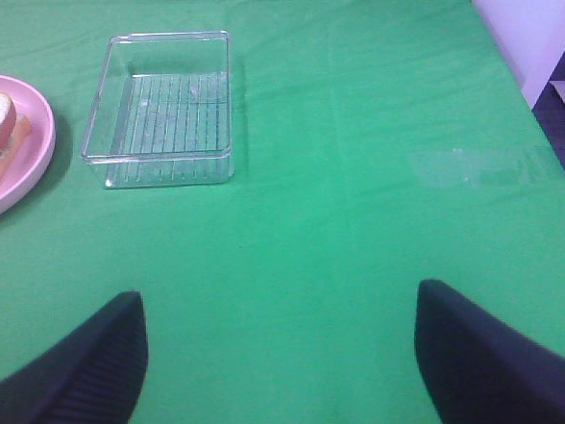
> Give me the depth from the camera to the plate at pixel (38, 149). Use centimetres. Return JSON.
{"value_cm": 47.3}
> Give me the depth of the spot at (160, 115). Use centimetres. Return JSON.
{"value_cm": 51.4}
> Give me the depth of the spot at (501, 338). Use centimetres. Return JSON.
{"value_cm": 9.0}
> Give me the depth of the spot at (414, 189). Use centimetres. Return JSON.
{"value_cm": 45.8}
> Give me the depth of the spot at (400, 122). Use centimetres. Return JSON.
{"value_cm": 51.4}
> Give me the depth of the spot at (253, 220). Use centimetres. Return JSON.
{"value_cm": 43.2}
